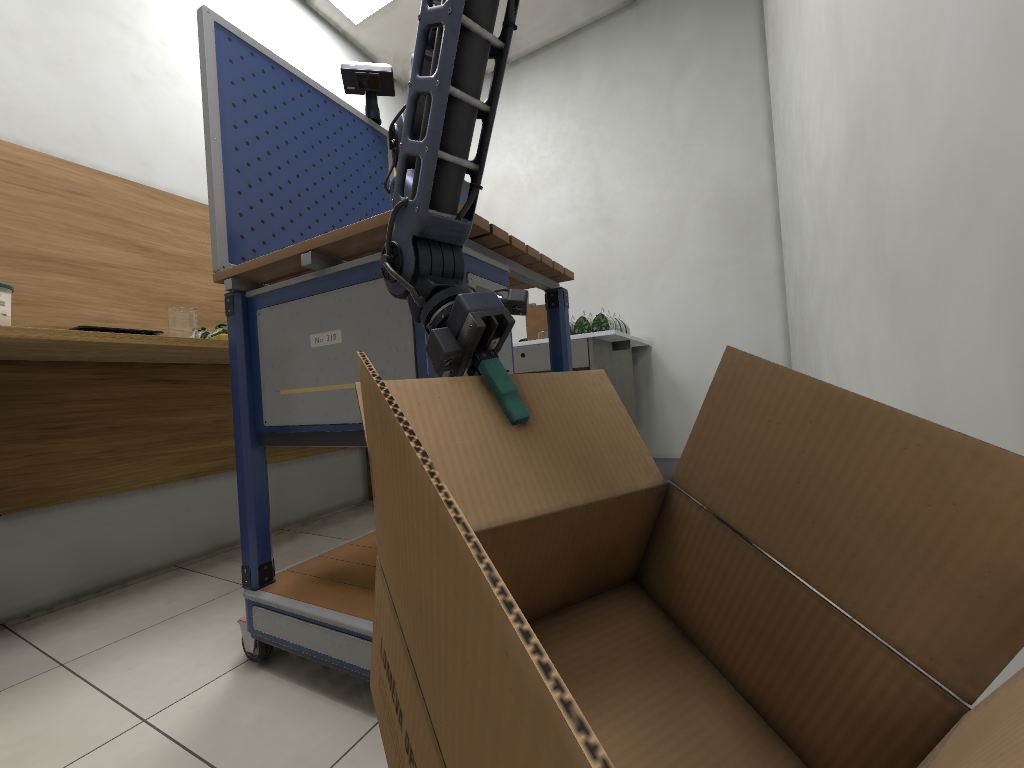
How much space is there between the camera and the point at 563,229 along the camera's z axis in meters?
2.52

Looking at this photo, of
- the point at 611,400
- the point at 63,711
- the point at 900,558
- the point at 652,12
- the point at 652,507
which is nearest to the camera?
the point at 900,558

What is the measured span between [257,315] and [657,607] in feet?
2.97

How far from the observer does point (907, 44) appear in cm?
53.7

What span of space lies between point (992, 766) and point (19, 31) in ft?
7.62

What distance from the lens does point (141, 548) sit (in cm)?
143.6

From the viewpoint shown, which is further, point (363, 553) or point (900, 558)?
point (363, 553)

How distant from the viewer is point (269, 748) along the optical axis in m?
0.67

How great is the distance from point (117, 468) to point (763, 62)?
10.289ft

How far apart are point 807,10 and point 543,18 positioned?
1.77 m

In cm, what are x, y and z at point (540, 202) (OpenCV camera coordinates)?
(17.4, -111.1, 258.3)

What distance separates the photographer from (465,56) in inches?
16.36

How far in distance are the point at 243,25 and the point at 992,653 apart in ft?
9.20

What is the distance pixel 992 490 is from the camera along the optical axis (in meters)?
0.25

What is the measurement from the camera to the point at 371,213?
130.0 centimetres

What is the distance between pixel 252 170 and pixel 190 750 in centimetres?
113.2

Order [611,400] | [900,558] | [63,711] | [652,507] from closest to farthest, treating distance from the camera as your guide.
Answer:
[900,558] → [652,507] → [611,400] → [63,711]

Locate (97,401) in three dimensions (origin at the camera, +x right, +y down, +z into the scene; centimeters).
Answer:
(-131.0, 5.5, 133.3)

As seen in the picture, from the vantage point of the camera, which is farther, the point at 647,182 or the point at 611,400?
the point at 647,182

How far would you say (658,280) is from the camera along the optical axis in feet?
7.43

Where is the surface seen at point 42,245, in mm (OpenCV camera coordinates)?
(-1407, -415, 1265)

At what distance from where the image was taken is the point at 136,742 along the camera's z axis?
0.70m

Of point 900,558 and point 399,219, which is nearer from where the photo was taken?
point 900,558
